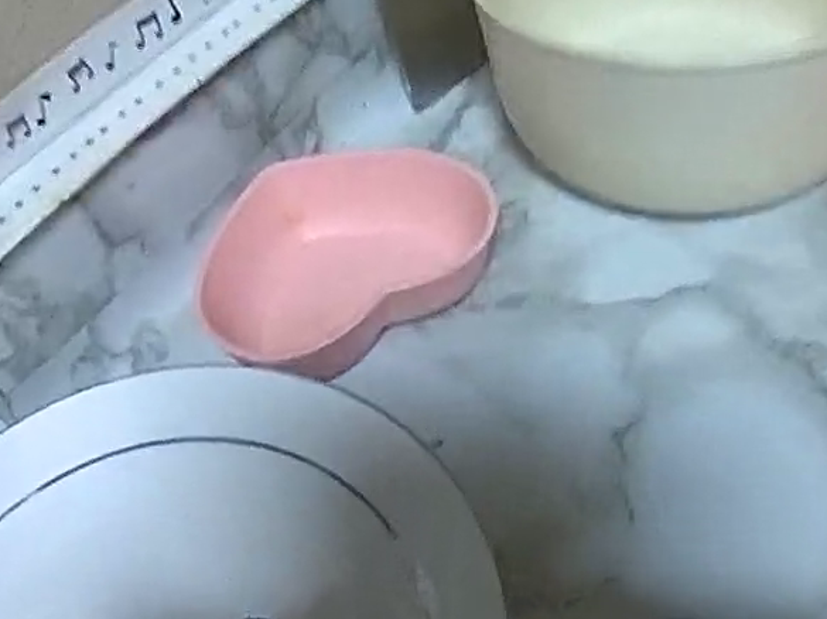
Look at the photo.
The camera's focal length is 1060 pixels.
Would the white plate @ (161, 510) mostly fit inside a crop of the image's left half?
yes
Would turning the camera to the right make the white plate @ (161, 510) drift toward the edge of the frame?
yes
